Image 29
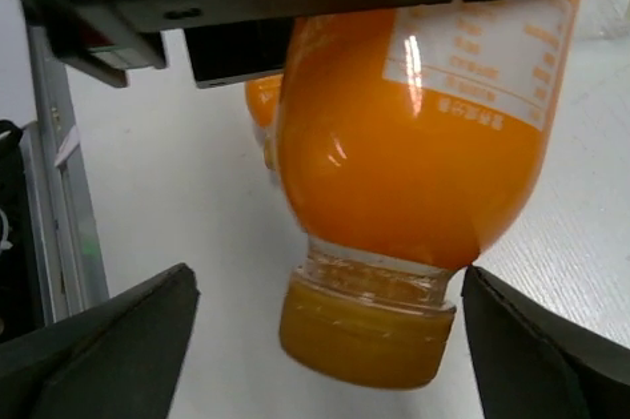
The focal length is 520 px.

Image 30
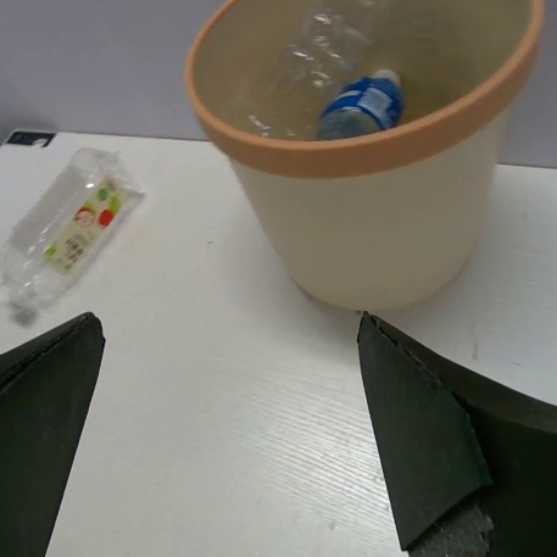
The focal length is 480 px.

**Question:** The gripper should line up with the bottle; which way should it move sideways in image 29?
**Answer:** Right.

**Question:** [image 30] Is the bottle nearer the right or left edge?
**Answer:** Right.

